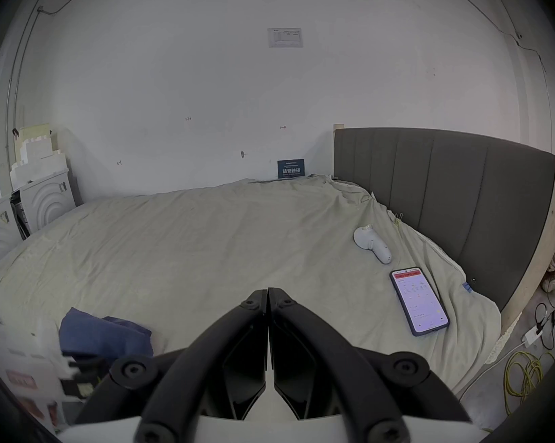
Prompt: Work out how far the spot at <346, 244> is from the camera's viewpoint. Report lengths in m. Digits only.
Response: 0.472

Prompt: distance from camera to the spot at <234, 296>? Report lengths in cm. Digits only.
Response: 35.7

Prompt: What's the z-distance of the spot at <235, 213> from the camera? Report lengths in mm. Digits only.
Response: 695

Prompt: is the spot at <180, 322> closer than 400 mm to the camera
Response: yes

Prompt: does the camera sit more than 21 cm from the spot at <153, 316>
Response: yes

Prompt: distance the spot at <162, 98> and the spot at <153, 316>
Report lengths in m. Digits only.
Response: 1.293

